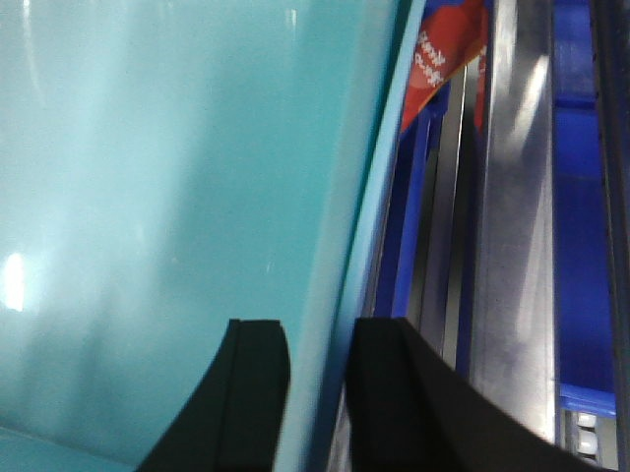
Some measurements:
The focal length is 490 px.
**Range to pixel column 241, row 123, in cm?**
22.1cm.

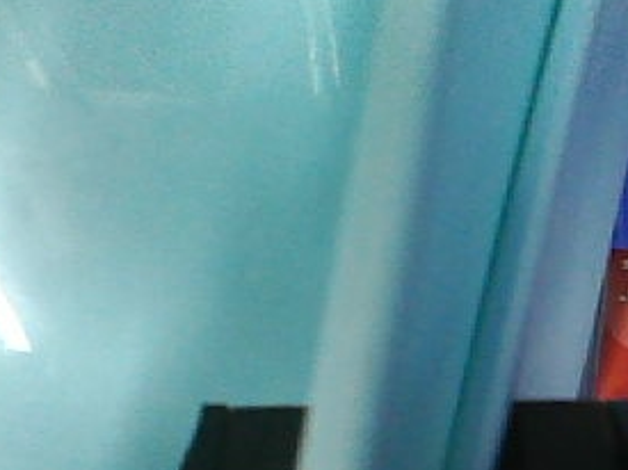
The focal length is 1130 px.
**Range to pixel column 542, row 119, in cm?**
11.4cm.

